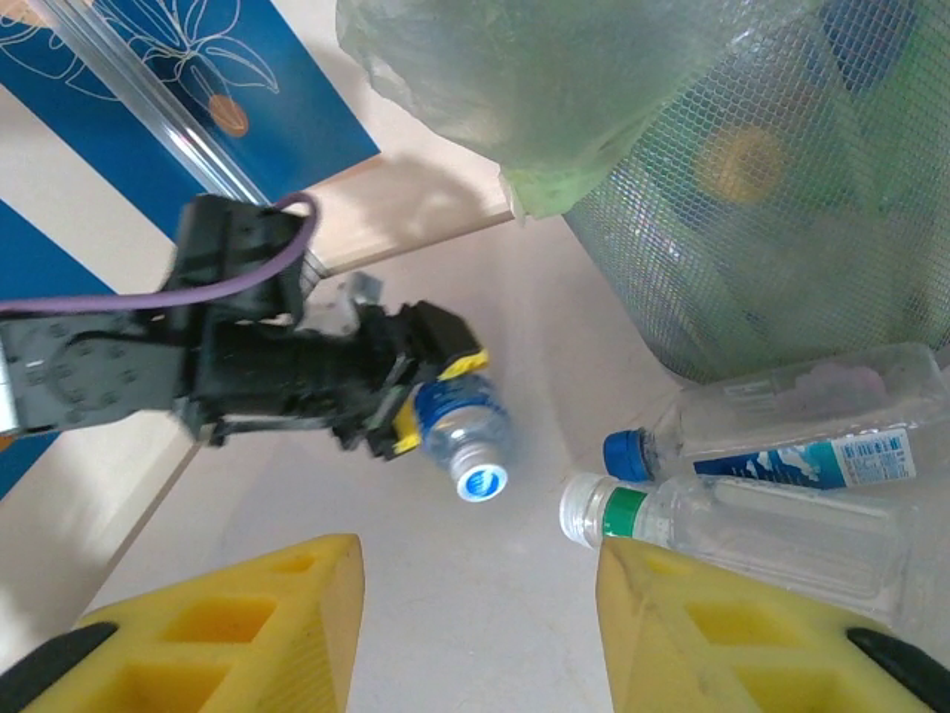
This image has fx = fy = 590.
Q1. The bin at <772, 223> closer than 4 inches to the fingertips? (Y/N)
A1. N

